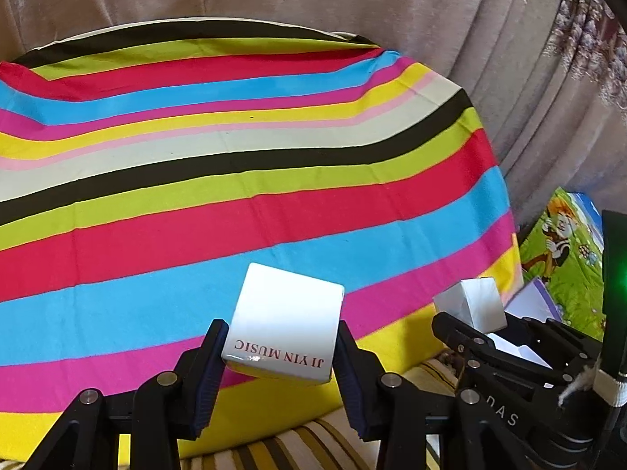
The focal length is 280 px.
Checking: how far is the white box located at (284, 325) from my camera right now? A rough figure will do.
10 cm
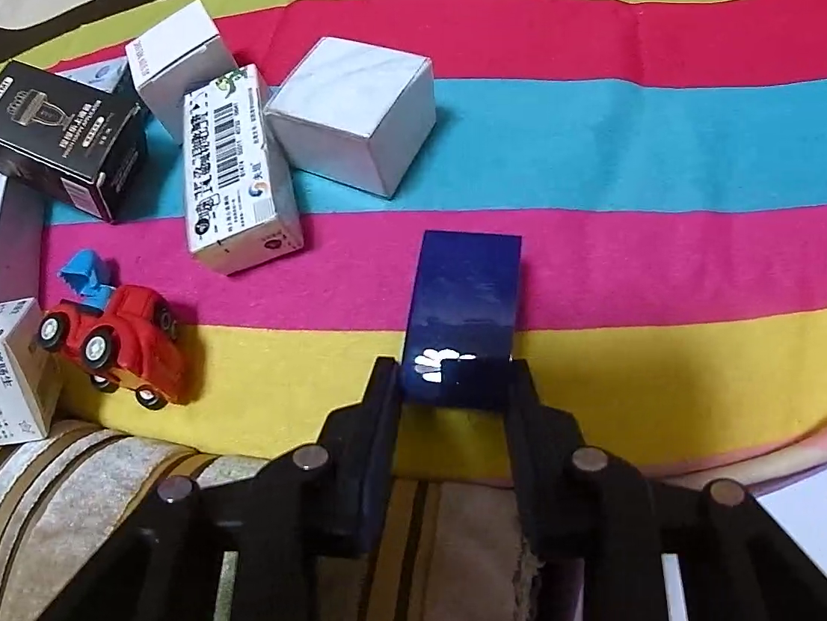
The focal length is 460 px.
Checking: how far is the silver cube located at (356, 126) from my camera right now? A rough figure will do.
13 cm
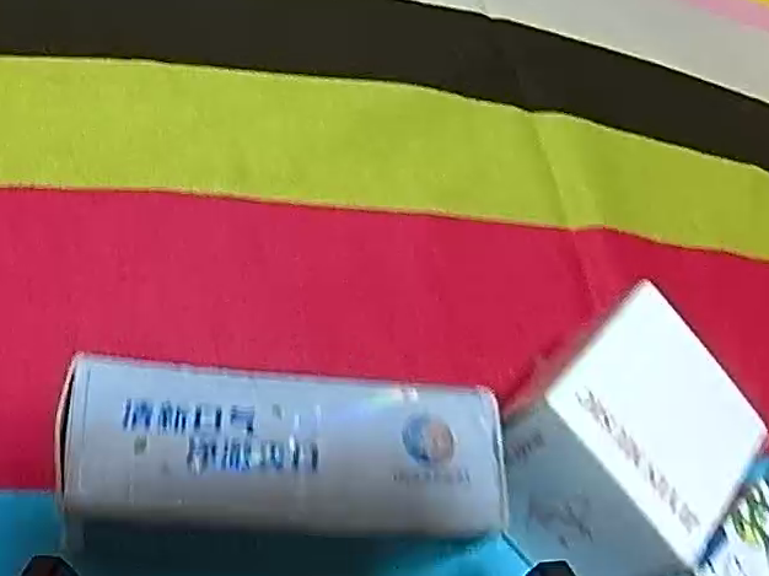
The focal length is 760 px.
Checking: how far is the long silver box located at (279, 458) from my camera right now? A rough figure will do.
11 cm
